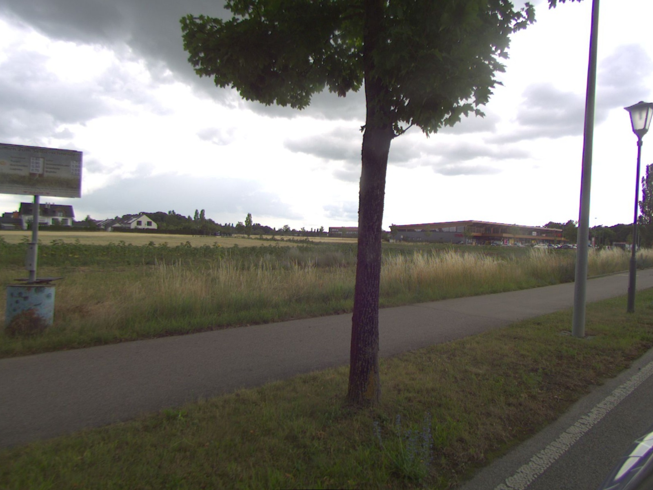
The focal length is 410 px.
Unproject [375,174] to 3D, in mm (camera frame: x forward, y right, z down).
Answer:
(3340, 408, -562)

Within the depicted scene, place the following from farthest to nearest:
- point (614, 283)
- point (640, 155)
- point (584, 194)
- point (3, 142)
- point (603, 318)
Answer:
point (614, 283) → point (640, 155) → point (603, 318) → point (584, 194) → point (3, 142)

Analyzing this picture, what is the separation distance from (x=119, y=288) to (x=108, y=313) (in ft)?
15.0

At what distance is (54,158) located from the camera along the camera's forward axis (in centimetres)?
609

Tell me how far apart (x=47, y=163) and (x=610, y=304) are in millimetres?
11549

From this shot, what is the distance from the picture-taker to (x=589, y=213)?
21.3 ft

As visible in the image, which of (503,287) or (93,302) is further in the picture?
(503,287)

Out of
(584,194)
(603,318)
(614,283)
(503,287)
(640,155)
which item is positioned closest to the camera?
(584,194)

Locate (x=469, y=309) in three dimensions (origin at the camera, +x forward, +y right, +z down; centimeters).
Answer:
(904, 319, 138)

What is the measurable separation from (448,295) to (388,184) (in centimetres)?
847

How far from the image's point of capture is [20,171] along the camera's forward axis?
5.93 metres

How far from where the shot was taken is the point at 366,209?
3.35 meters

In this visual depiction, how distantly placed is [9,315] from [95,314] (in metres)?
1.20

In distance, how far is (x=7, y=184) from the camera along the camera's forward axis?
19.2 feet

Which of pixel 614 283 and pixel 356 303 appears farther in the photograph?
pixel 614 283

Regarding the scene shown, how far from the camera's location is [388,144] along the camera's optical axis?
11.0 feet

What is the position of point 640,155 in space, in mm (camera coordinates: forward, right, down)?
(8339, 6439, -1765)

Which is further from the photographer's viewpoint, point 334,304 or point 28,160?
point 334,304

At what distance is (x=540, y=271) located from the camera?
53.8 ft

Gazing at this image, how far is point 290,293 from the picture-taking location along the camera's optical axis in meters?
9.00

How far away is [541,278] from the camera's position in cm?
1579

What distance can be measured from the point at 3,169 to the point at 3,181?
0.16 m

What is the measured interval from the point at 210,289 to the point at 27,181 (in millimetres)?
3575
